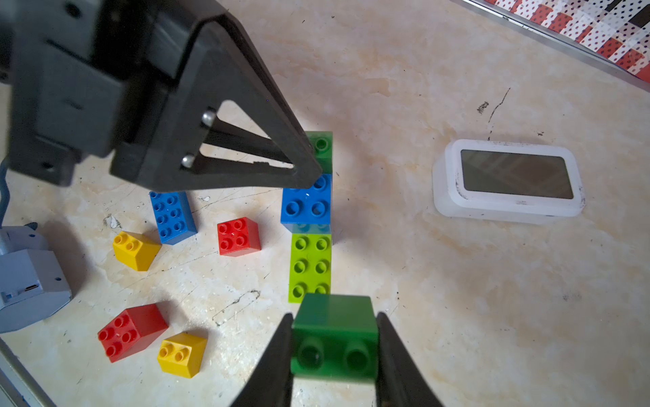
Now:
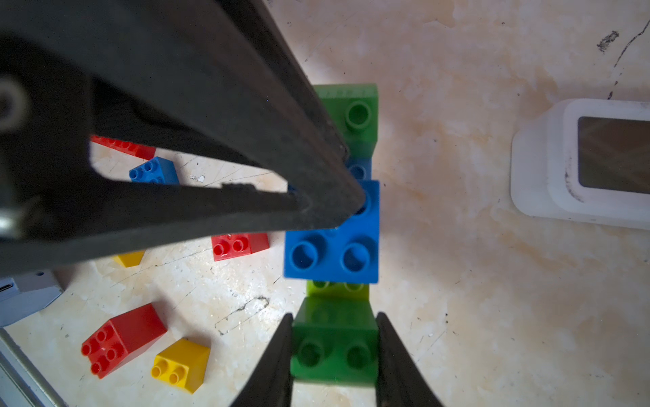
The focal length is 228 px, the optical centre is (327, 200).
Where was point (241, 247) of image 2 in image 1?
[242, 242]
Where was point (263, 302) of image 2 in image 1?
[255, 294]
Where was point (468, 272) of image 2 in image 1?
[410, 259]
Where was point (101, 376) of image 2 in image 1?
[112, 361]
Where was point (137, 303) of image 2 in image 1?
[142, 303]
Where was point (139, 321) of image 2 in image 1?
[146, 315]
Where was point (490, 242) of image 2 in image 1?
[424, 237]
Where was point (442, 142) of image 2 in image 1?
[386, 169]
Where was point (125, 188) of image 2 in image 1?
moved
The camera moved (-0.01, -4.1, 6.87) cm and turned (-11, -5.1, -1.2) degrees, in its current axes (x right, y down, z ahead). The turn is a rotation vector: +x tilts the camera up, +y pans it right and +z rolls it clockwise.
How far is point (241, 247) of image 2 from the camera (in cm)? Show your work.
In image 1: (242, 242)
Lens distortion: small
With the camera's turn undone = (242, 242) rotated by (11, 5.1, 1.2) degrees = (265, 196)
Shift in y = 196 - 247 = -51 px
Pixels from centre = 196 - 200 = -4 px
Depth = (focal length * move down - pixels from centre * move ahead) / shift = (228 * (-4.1) - (-4) * 6.87) / (-51) = (-934.8 - (-27.48)) / (-51) = -907.32 / (-51) = 17.8 cm
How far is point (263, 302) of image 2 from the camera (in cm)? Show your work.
In image 1: (255, 294)
Lens distortion: small
With the camera's turn undone = (255, 294) rotated by (11, 5.1, 1.2) degrees = (279, 243)
Shift in y = 243 - 302 = -59 px
Pixels from centre = 243 - 200 = 43 px
Depth = (focal length * move down - pixels from centre * move ahead) / shift = (228 * (-4.1) - 43 * 6.87) / (-59) = (-934.8 - 295.41) / (-59) = -1230.21 / (-59) = 20.9 cm
